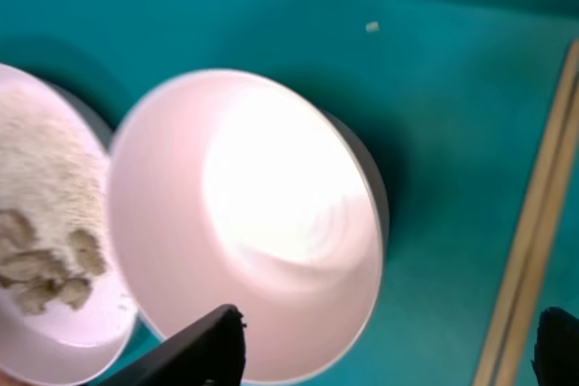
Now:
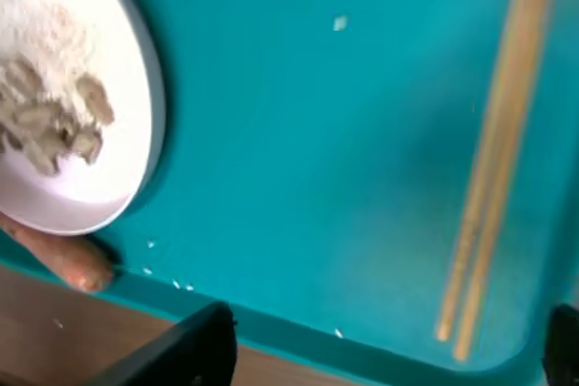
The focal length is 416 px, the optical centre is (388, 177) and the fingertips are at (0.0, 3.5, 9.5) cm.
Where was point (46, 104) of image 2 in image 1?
[36, 253]
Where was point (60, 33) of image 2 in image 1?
[59, 187]
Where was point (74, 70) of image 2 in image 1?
[69, 223]
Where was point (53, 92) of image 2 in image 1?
[44, 243]
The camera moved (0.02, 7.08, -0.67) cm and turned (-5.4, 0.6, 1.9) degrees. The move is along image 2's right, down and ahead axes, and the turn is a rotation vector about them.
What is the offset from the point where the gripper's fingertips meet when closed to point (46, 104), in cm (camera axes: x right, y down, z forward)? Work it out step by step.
Match in image 1: (36, 253)
Lens distortion: small
Corrected for the turn = (36, 253) rotated by (5.4, -0.6, -1.9) degrees = (36, 225)
Parallax in y = 225 - 104 = 121 px
Pixels from centre = 225 - 177 = 48 px
Depth = (focal length * move down - pixels from centre * move ahead) / parallax = (416 * 7.08 - 48 * (-0.67)) / 121 = (2945.28 - (-32.16)) / 121 = 2977.44 / 121 = 24.6 cm
Right of the camera: about -20.5 cm
Down from the camera: about -4.4 cm
From the fingertips = (right, down, depth) - fingertips = (-20.5, -4.4, 24.6) - (0.0, 3.5, 9.5) = (-20.5, -7.9, 15.1) cm
Between the fingers? no
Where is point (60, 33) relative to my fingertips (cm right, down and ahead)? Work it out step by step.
Match in image 1: (59, 187)
Lens distortion: small
Corrected for the turn = (59, 187) rotated by (5.4, -0.6, -1.9) degrees = (51, 159)
Parallax in y = 159 - 33 = 126 px
Pixels from centre = 159 - 177 = -18 px
Depth = (focal length * move down - pixels from centre * move ahead) / parallax = (416 * 7.08 - (-18) * (-0.67)) / 126 = (2945.28 - 12.06) / 126 = 2933.22 / 126 = 23.3 cm
Right of the camera: about -18.6 cm
Down from the camera: about -8.1 cm
From the fingertips = (right, down, depth) - fingertips = (-18.6, -8.1, 23.3) - (0.0, 3.5, 9.5) = (-18.6, -11.6, 13.8) cm
Between the fingers? no
